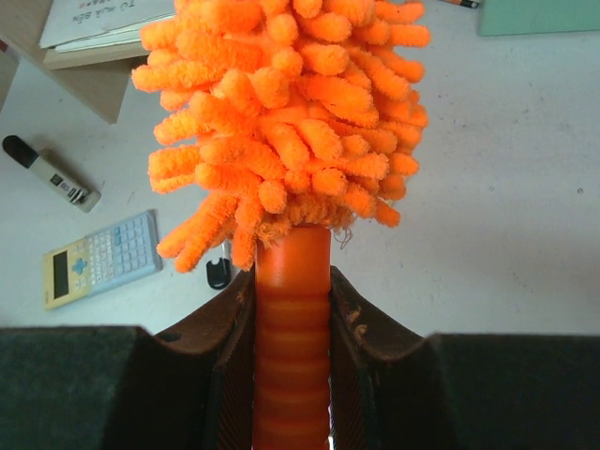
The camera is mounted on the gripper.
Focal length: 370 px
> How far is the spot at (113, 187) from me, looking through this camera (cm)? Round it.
It's about 51 cm away.
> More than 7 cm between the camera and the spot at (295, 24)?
Yes.
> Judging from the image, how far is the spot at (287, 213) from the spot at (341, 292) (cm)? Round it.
Roughly 3 cm.
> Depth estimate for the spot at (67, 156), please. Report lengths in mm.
The depth is 551 mm.
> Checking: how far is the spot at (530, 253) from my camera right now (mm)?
Maybe 346 mm.
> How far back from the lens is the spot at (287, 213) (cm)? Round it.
Maybe 10 cm.
